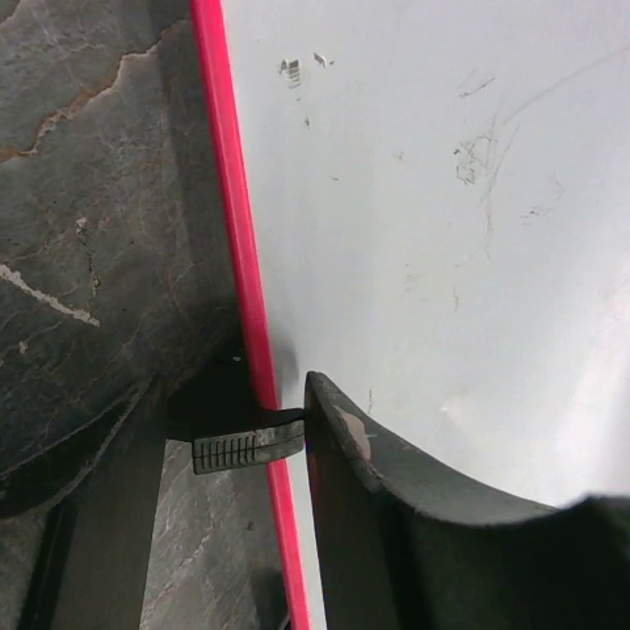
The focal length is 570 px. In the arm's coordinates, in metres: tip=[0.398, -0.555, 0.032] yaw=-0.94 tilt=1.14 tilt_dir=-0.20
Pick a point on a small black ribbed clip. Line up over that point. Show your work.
Small black ribbed clip: pixel (247, 446)
Going straight down, the gripper lands at: (229, 387)
Gap right in the image ≈ -0.006 m, after correcting for the viewing angle (in raw pixels, the point is right of the landing spot)
Gap up in the image ≈ -0.012 m
Image right, in the arm's axes = (cos(yaw), sin(yaw)) = (cos(-0.94), sin(-0.94)) = (0.590, -0.808)
Image up, in the arm's axes = (-sin(yaw), cos(yaw)) = (0.808, 0.590)
Move = gap right · image right + gap up · image up = -0.006 · (0.590, -0.808) + (-0.012) · (0.808, 0.590) = (-0.013, -0.002) m
Goal = tip + move = (0.398, -0.555) + (-0.013, -0.002) = (0.385, -0.557) m
Distance to move = √((-0.013)² + (-0.002)²) = 0.013 m
Lined up already (within 0.02 m)? 0.013 < 0.02, so yes
